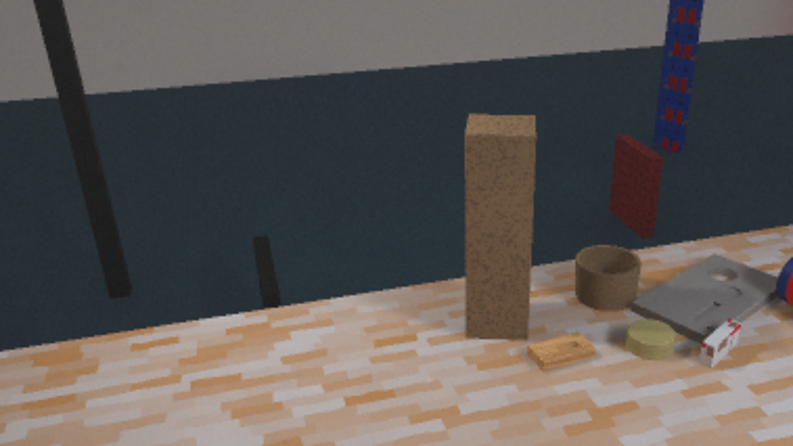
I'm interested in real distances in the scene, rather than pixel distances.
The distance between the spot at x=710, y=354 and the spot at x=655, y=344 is 5.5 centimetres.
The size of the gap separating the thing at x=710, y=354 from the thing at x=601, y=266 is 11.3 centimetres.
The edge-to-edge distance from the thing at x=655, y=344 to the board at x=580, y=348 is 4.0 centimetres.
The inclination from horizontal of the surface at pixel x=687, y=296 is 0°.
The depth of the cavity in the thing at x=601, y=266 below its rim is 4.7 centimetres.
